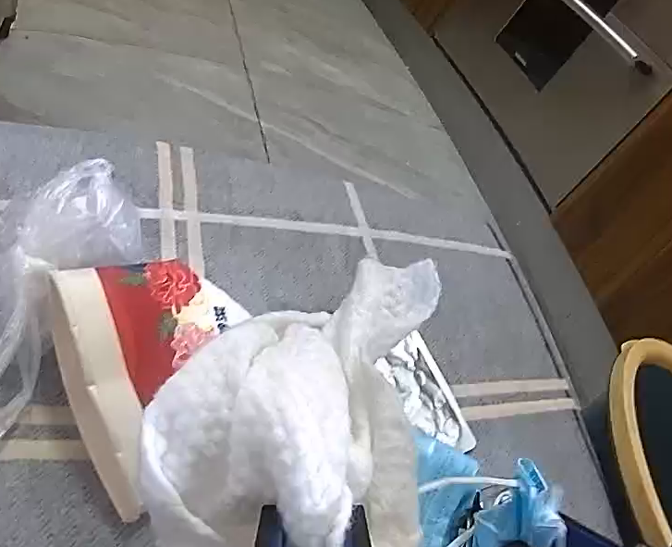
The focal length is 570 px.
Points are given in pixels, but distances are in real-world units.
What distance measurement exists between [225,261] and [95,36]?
2.395 feet

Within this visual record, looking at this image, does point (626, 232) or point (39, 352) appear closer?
point (39, 352)

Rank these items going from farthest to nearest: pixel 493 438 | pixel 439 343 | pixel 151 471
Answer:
pixel 439 343
pixel 493 438
pixel 151 471

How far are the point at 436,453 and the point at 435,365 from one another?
9.6 centimetres

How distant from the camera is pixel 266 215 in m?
0.338

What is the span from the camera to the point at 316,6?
1341 mm

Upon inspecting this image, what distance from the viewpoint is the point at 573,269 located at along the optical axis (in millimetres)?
832

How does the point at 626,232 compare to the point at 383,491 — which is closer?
the point at 383,491

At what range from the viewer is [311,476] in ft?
0.350

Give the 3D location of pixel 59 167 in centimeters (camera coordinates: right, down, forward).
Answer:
(-14.9, -6.4, 28.4)

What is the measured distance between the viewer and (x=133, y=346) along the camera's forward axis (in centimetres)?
19.5

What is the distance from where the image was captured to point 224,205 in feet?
1.067

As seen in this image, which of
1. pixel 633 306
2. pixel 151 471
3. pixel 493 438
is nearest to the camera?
pixel 151 471

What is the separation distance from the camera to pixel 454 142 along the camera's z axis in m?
1.136

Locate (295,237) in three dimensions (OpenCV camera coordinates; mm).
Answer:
(-24, -22, 338)

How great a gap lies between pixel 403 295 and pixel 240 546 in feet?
0.256

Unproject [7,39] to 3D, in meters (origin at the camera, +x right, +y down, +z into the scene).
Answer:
(-0.485, -0.386, 0.718)

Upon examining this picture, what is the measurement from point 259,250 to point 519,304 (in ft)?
0.663

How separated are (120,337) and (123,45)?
79.9 cm

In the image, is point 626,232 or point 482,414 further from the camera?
point 626,232

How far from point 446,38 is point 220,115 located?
2.081 ft

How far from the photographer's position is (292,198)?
1.177ft

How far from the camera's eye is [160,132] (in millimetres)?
723
